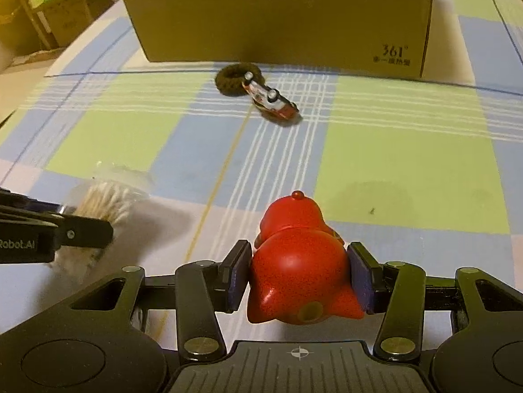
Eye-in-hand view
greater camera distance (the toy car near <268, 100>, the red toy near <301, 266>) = The toy car.
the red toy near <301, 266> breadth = 4cm.
